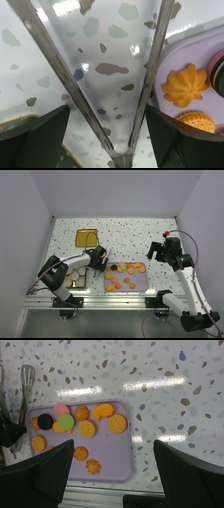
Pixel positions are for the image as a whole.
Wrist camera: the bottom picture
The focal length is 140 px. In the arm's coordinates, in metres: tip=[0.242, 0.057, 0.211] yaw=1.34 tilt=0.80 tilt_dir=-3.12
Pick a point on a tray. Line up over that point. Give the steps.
Tray: at (112, 455)
Going straight down, the gripper lands at: (134, 424)
Gap right in the image ≈ -0.055 m
Gap up in the image ≈ -0.084 m
Image right, in the arm's axes = (cos(yaw), sin(yaw)) = (cos(1.34), sin(1.34)) = (0.229, 0.973)
Image up, in the arm's axes = (-sin(yaw), cos(yaw)) = (-0.973, 0.229)
Move = gap right × image right + gap up × image up = -0.055 × (0.229, 0.973) + (-0.084) × (-0.973, 0.229) = (0.069, -0.073) m
Target = tip + move = (0.242, 0.057) + (0.069, -0.073) = (0.311, -0.016) m
Length of the move = √(0.069² + (-0.073)²) = 0.100 m
Lined up before the move (within 0.02 m)? 0.100 ≥ 0.02, so no
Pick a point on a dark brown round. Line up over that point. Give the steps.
Dark brown round: at (45, 421)
Going straight down, the gripper lands at: (134, 424)
Gap right in the image ≈ -0.238 m
Gap up in the image ≈ 0.005 m
Image right, in the arm's axes = (cos(yaw), sin(yaw)) = (cos(1.34), sin(1.34)) = (0.229, 0.973)
Image up, in the arm's axes = (-sin(yaw), cos(yaw)) = (-0.973, 0.229)
Move = gap right × image right + gap up × image up = -0.238 × (0.229, 0.973) + 0.005 × (-0.973, 0.229) = (-0.059, -0.230) m
Target = tip + move = (0.242, 0.057) + (-0.059, -0.230) = (0.183, -0.173) m
Length of the move = √((-0.059)² + (-0.230)²) = 0.237 m
Lined up before the move (within 0.02 m)? 0.237 ≥ 0.02, so no
